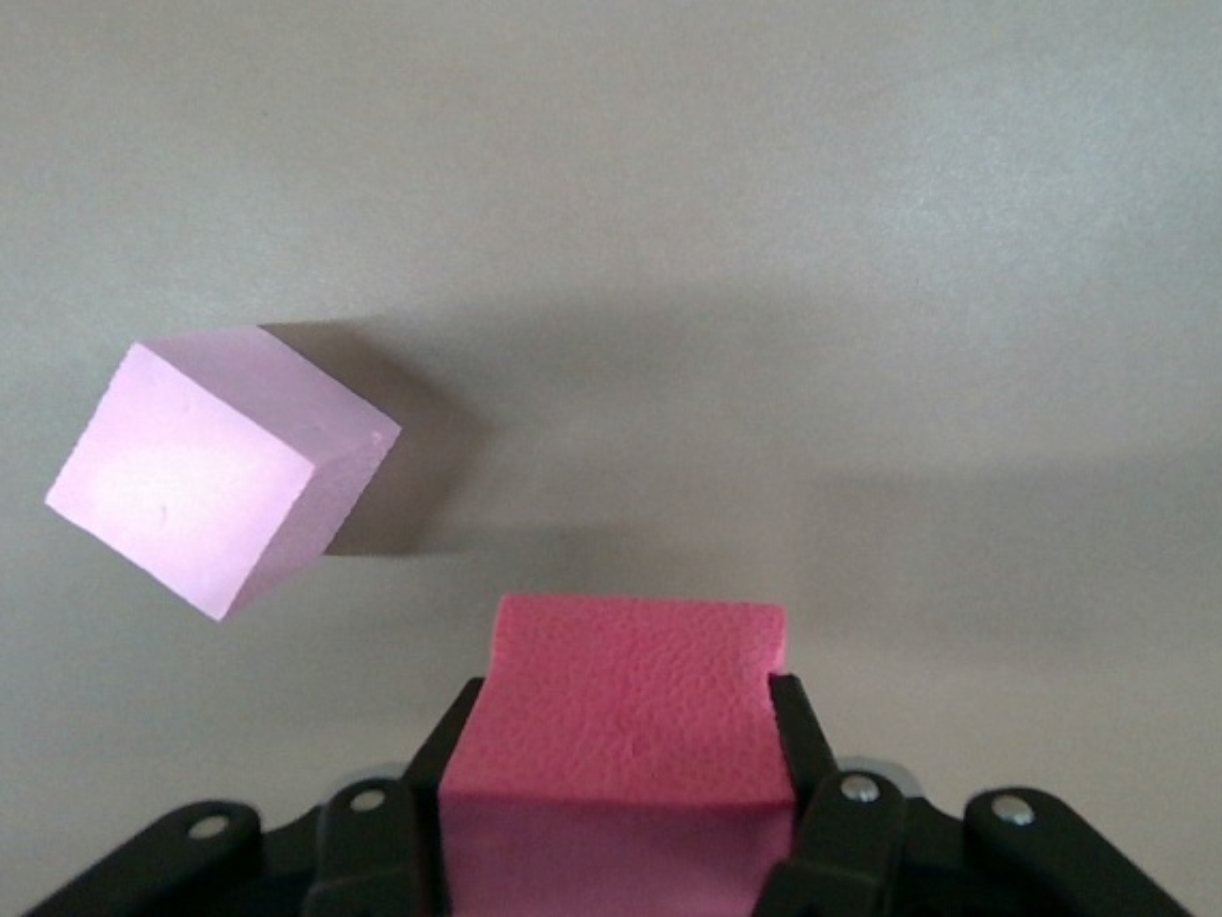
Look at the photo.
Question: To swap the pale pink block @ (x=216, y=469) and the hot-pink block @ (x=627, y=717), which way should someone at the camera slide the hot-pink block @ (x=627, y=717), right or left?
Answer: Left.

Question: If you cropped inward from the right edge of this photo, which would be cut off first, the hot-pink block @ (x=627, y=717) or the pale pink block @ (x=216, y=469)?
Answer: The hot-pink block.

